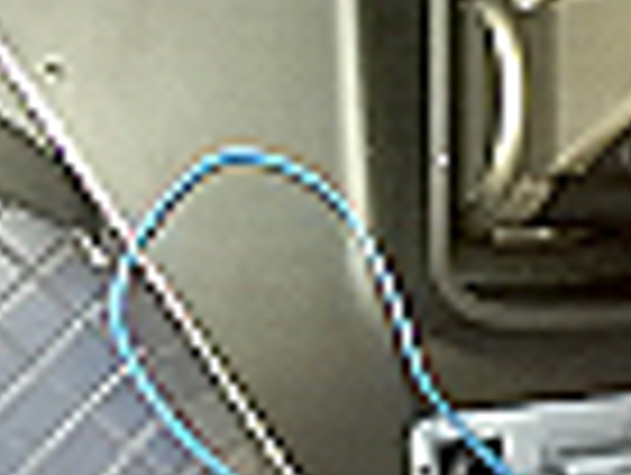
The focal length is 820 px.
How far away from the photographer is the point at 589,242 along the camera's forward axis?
47.4cm

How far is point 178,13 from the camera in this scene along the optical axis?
1.311 feet

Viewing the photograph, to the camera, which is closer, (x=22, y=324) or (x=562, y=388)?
(x=562, y=388)

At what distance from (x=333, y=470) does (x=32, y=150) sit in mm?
213

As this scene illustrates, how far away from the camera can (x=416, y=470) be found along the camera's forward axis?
1.360 ft

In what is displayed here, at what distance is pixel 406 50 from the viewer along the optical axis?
40.0 cm

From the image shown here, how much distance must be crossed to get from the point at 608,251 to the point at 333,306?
0.599ft

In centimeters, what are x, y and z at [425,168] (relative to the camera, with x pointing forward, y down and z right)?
(39.1, -3.3, 5.3)

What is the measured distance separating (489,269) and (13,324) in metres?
0.41

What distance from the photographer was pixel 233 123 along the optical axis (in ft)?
1.31

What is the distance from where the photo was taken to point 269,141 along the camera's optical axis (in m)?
0.40

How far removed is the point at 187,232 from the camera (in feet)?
1.27

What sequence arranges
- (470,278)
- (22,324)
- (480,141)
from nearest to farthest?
1. (480,141)
2. (470,278)
3. (22,324)

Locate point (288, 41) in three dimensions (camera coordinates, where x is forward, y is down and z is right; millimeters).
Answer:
(412, -99, -13)

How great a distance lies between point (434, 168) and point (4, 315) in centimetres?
42.9

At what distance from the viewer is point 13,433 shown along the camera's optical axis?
0.68 meters

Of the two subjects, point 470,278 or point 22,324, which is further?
point 22,324

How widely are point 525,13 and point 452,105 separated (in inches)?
2.36

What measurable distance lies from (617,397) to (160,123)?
0.927ft

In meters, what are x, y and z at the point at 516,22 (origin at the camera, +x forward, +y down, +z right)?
(0.352, -0.095, 0.089)

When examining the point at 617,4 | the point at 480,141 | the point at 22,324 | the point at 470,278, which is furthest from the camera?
the point at 22,324

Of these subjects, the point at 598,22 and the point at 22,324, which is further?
the point at 22,324

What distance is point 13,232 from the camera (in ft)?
2.21
